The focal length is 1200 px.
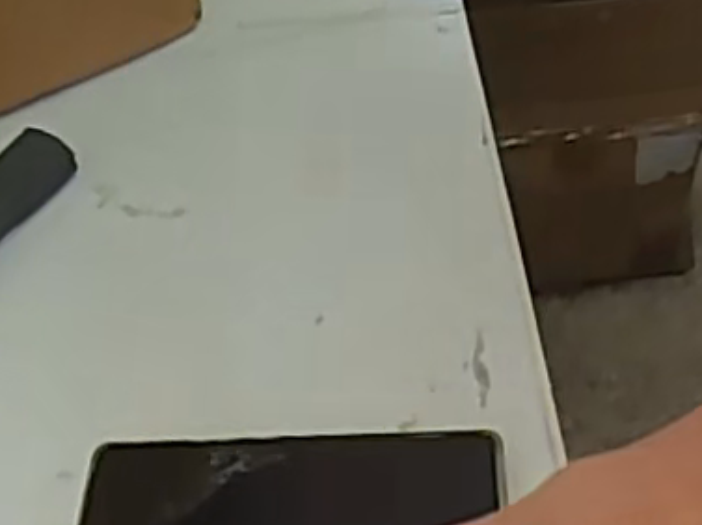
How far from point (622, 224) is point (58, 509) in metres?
1.08

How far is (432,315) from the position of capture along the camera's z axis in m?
0.54

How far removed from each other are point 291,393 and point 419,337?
0.07 meters

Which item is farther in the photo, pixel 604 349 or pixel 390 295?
pixel 604 349

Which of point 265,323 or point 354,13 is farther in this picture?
point 354,13

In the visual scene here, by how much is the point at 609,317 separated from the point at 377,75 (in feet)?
3.02

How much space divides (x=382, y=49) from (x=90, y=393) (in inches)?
11.08

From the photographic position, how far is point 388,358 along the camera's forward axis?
0.52m

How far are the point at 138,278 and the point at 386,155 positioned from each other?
0.15m

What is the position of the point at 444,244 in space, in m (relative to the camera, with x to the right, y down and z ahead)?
(0.045, -0.009, 0.572)

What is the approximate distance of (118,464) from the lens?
0.48 m

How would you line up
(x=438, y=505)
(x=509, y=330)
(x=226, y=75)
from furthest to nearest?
(x=226, y=75) > (x=509, y=330) > (x=438, y=505)

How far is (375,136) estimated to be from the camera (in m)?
0.64

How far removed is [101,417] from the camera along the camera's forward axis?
49.7cm

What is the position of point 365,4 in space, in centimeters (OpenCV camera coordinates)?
(0.9, -15.5, 71.2)

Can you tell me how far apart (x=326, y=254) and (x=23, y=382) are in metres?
0.15

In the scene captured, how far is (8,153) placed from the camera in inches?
23.64

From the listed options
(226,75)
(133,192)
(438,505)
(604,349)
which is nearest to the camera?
(438,505)

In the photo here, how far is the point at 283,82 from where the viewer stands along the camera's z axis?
2.192ft

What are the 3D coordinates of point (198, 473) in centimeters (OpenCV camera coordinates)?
(-5.9, 8.2, 47.2)

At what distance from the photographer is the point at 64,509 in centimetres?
47.4

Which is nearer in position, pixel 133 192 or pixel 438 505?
pixel 438 505

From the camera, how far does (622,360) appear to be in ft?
4.86
